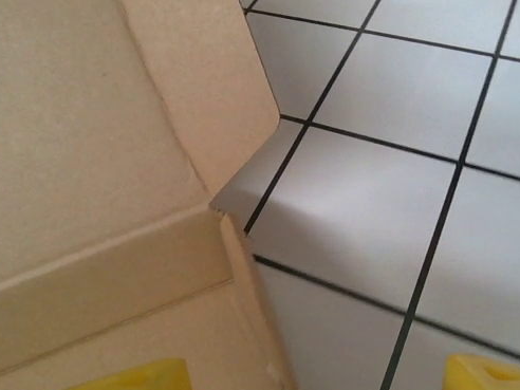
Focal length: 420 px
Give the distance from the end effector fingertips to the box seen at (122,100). 0.141 metres
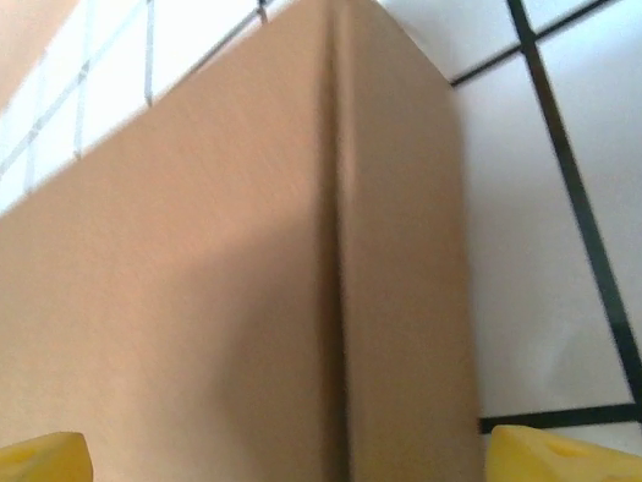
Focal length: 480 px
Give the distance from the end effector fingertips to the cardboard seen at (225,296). 0.042 metres
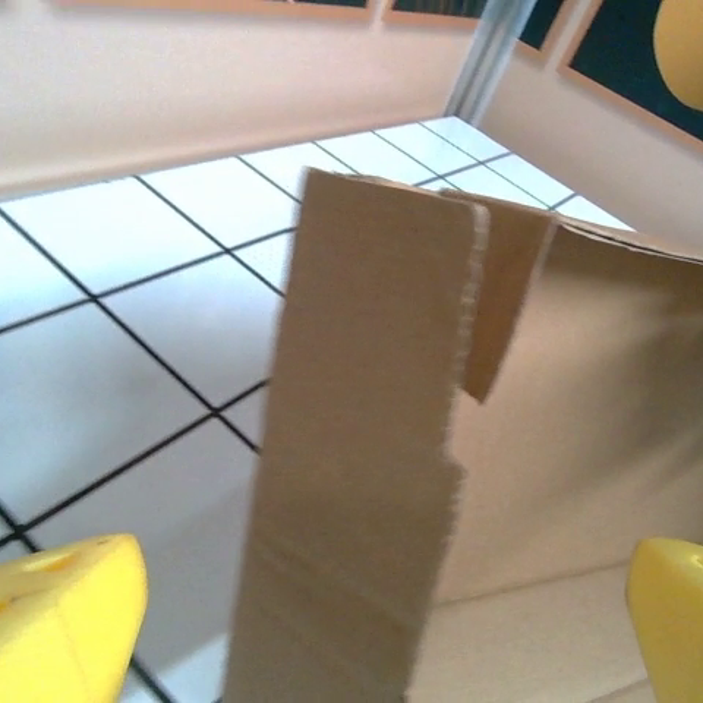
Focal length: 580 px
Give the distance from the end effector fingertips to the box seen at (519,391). 0.133 metres
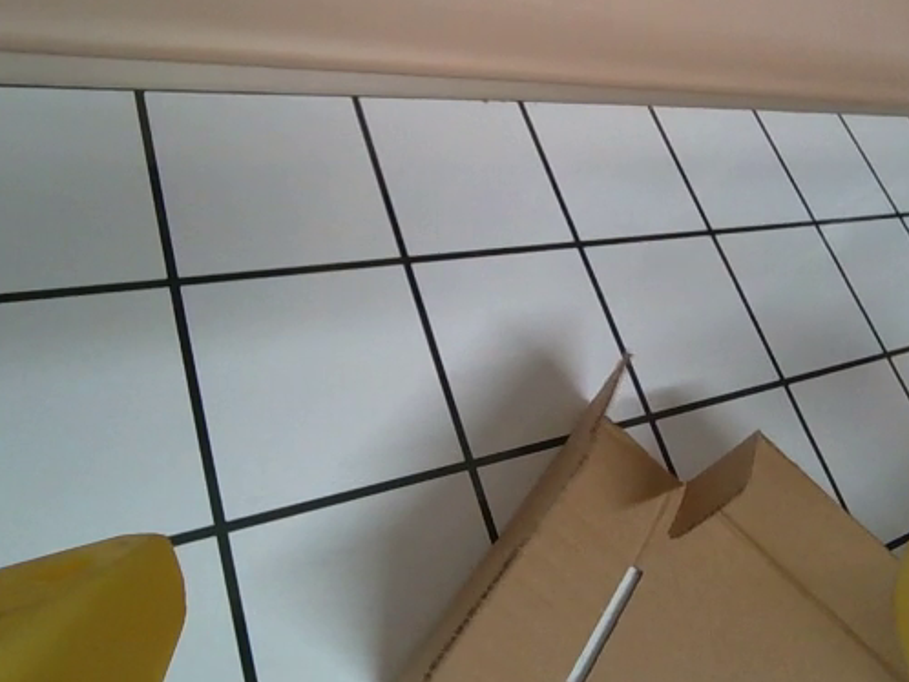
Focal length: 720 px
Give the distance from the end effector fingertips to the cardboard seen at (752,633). 0.276 metres
